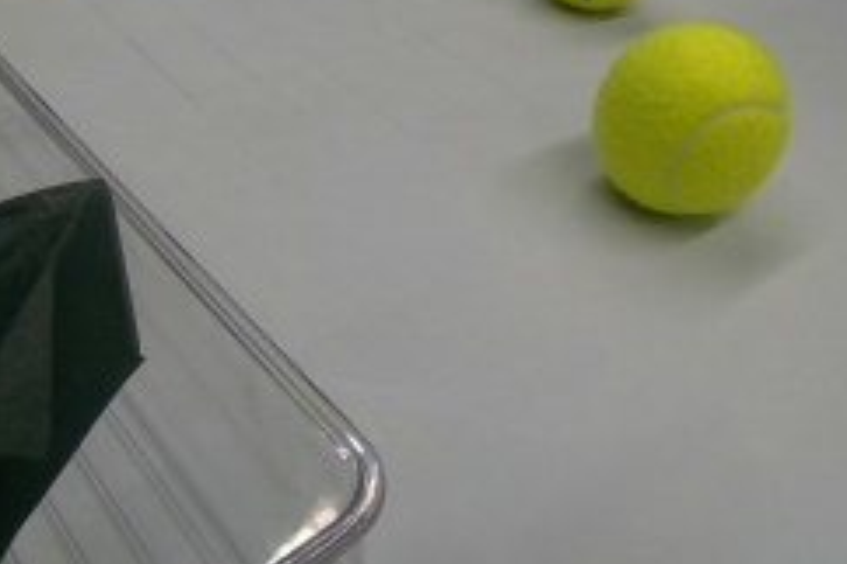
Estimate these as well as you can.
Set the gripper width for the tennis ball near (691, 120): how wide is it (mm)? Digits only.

63

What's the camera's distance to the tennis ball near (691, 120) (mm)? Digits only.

239

